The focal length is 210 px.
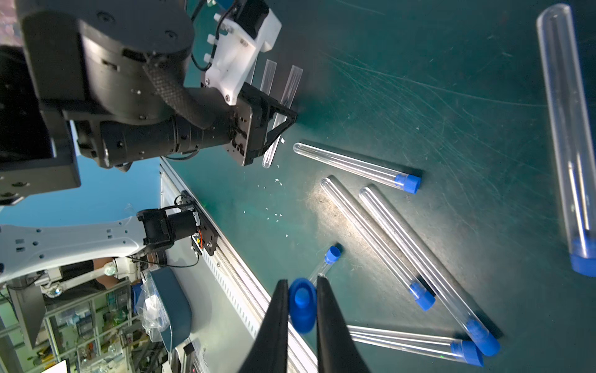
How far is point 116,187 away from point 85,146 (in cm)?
66.9

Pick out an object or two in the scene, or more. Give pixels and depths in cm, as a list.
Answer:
- green mat (419, 97): 19.3 cm

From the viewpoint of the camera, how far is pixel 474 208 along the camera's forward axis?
17.5 cm

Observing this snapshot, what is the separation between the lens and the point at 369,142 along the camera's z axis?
228 mm

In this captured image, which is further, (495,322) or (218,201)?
(218,201)

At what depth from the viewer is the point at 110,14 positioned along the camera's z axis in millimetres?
103

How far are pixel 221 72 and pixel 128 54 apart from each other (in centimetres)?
8.6

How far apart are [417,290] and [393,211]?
7.3 centimetres

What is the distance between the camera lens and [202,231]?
0.530 m

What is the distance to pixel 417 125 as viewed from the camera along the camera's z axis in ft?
0.643

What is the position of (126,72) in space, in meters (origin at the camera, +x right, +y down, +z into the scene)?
(-0.096, -0.053, 0.116)

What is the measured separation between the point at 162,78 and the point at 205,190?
428 millimetres

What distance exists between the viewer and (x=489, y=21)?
158 millimetres

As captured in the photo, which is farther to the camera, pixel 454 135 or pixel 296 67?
pixel 296 67

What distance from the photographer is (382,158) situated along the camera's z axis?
0.727 ft

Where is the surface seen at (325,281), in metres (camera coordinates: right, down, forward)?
(0.010, 0.039, 0.081)

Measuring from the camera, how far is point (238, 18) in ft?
0.565

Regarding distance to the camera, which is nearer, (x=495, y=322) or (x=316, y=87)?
(x=495, y=322)
